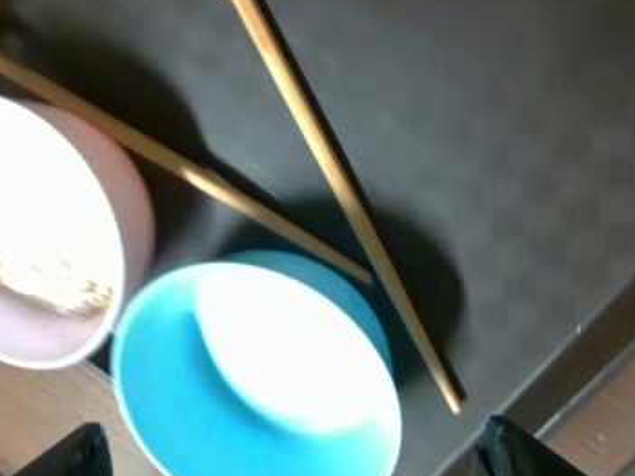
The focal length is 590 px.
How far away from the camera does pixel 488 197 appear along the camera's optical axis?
0.226 meters

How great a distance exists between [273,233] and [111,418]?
15.5 centimetres

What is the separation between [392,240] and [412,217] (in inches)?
0.50

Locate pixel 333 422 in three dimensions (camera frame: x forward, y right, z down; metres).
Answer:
(0.273, 0.007, 0.086)

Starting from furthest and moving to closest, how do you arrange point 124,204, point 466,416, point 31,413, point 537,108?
point 31,413, point 466,416, point 124,204, point 537,108

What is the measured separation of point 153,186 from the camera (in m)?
0.261

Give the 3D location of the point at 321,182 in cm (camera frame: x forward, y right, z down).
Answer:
(24.0, 0.1, -2.2)

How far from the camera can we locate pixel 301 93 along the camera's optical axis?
230mm

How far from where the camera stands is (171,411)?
261 millimetres

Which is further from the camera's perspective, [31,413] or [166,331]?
[31,413]

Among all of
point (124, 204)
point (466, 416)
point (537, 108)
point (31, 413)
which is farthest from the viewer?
point (31, 413)

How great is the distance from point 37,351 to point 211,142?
126 millimetres

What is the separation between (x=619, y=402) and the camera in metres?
0.236

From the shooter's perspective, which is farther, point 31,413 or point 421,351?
point 31,413

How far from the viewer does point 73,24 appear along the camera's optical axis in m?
0.247

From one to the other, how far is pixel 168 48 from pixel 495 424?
0.202 m

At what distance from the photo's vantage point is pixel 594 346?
22.9cm

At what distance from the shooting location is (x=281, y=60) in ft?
0.746

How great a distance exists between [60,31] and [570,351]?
0.248 meters

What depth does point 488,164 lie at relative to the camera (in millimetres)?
222

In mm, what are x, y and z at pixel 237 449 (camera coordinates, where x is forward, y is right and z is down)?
(271, -38, 99)

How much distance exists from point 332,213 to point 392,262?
0.032m

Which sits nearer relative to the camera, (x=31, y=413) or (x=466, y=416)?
(x=466, y=416)
